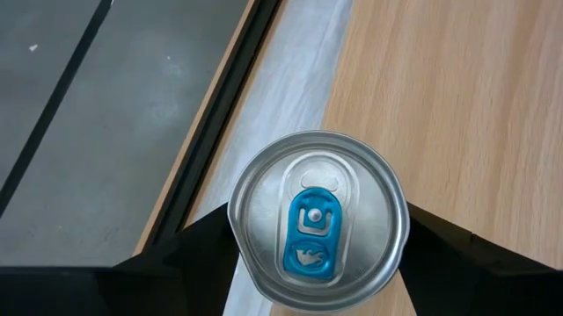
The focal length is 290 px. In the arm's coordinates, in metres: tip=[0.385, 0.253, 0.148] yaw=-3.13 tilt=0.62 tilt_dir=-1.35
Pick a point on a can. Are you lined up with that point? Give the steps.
Can: at (318, 211)
Spot straight below the gripper: (310, 210)
Offset right in the picture ≈ 0.004 m
Offset up in the picture ≈ -0.003 m
Picture right, in the arm's axes = (cos(yaw), sin(yaw)) = (cos(-3.13), sin(-3.13)) = (-1.000, -0.012)
Picture up, in the arm's axes = (-sin(yaw), cos(yaw)) = (0.012, -1.000)
Move = offset right × picture right + offset up × picture up = 0.004 × (-1.000, -0.012) + (-0.003) × (0.012, -1.000) = (-0.004, 0.003) m
Target = tip + move = (0.385, 0.253) + (-0.004, 0.003) = (0.381, 0.256) m
Distance to move = √((-0.004)² + 0.003²) = 0.005 m
Lined up (within 0.02 m)? 0.005 < 0.02, so yes
